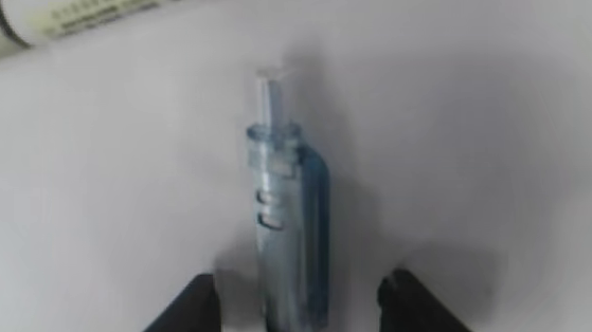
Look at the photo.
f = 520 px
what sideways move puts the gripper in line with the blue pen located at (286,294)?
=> 0.003 m to the left
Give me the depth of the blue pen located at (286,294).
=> 0.109 m
